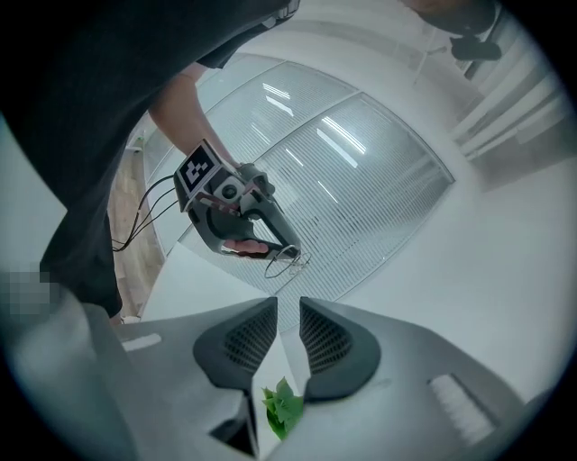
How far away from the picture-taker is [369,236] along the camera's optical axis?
2.293ft

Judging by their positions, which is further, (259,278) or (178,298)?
(259,278)

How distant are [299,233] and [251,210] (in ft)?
1.97

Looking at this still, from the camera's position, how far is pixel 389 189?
0.69 meters

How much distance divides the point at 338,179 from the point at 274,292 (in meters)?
0.78

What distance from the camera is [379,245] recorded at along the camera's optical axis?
2.237 ft

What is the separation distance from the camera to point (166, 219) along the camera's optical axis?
1044 mm

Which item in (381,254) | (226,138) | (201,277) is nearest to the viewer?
(201,277)

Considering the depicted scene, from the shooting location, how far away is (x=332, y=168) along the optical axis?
771 millimetres

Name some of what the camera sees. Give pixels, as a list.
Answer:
- small green leafy plant (282,408)

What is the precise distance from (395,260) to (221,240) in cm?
81.7

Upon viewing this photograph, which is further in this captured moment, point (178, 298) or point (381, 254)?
point (381, 254)

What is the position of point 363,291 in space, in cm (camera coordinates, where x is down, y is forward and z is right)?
(32.8, 62.9, 39.8)

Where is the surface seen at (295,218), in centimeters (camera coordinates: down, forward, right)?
(-6.4, 79.1, 4.1)

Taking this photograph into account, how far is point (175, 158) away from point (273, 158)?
103.1cm

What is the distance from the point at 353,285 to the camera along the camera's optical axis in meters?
0.67

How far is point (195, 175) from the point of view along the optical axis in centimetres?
11.4

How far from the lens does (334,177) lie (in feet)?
2.51
